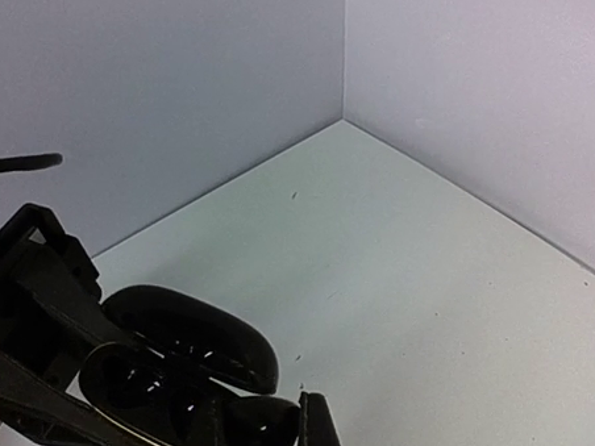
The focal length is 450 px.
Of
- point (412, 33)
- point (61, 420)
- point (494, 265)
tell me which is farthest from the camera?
point (412, 33)

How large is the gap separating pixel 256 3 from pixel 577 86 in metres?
0.423

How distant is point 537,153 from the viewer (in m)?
0.551

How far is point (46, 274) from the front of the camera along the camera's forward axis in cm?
15.3

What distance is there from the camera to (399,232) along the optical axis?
0.605 metres

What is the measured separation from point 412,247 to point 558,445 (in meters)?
0.310

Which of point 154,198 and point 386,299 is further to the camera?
point 154,198

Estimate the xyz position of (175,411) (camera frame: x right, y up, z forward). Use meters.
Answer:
(-0.032, -0.052, 0.113)

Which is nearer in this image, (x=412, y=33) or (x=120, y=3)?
(x=120, y=3)

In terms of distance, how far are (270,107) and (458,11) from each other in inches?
12.26

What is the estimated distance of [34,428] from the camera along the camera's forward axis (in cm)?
15.0

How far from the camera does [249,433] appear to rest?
0.291 ft

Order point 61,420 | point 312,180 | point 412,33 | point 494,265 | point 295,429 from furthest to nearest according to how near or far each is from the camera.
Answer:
point 312,180 > point 412,33 > point 494,265 > point 61,420 > point 295,429

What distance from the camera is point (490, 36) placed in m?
0.513

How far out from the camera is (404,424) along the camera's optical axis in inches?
16.55

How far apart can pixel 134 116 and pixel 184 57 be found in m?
0.096

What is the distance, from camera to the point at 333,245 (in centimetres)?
59.3

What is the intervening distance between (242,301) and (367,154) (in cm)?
33.5

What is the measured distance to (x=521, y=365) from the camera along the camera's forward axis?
45.7 centimetres

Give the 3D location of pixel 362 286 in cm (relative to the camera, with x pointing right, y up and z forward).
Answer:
(7.9, -7.7, 54.4)

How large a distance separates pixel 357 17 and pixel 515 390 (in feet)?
1.880

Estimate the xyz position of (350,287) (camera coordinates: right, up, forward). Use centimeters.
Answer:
(6.5, -7.8, 54.4)
